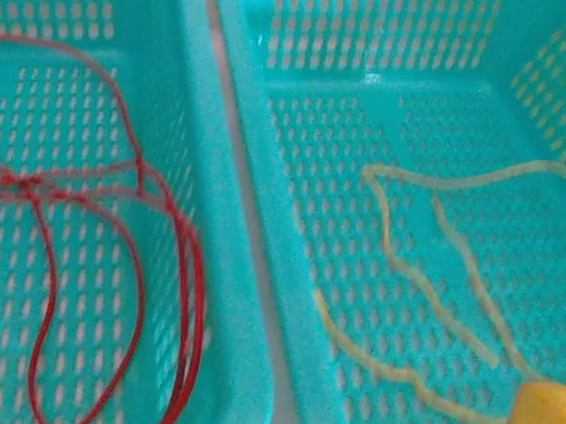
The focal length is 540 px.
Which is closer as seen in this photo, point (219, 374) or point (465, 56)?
point (219, 374)

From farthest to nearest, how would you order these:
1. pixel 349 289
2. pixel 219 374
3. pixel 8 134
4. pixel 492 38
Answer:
pixel 492 38, pixel 8 134, pixel 349 289, pixel 219 374

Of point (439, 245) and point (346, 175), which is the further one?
point (346, 175)

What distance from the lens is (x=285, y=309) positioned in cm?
16.9

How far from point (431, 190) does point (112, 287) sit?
0.20 m

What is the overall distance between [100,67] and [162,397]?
0.774 feet

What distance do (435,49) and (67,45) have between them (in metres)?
0.27

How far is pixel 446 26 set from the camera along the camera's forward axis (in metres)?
0.39

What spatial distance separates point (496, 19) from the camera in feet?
1.31

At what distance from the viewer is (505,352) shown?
0.946ft

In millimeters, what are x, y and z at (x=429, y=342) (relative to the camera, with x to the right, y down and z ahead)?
(75, 68, 286)

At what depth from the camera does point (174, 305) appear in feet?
0.72

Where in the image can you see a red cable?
[52,298]

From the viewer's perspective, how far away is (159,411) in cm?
23.4

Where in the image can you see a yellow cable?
(475, 283)

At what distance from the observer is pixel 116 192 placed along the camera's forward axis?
30.5 centimetres

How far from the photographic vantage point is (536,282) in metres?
0.32

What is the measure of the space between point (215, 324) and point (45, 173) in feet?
0.62

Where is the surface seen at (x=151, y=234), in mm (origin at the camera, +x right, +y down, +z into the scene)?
(-70, 12, 279)
